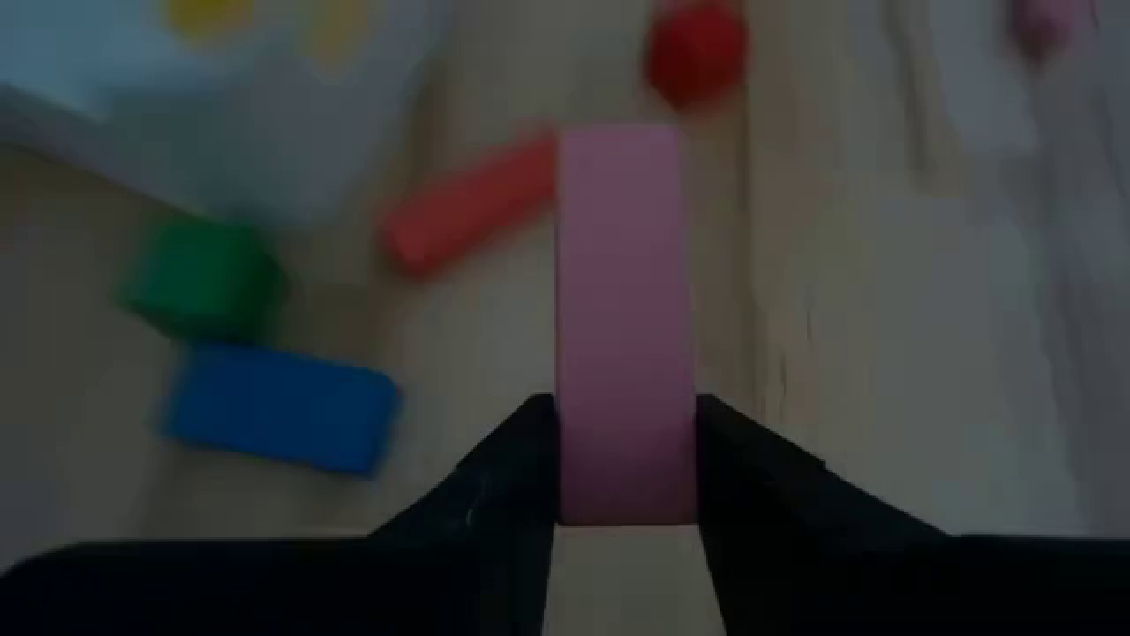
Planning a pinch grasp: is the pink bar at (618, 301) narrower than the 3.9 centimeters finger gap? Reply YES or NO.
YES
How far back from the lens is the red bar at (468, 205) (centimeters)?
The red bar at (468, 205) sits about 20.0 centimeters away.
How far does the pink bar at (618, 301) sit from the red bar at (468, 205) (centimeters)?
Approximately 11.5 centimeters.
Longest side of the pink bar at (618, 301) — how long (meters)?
My estimate is 0.071 meters.
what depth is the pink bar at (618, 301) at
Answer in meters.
The depth is 0.101 meters.
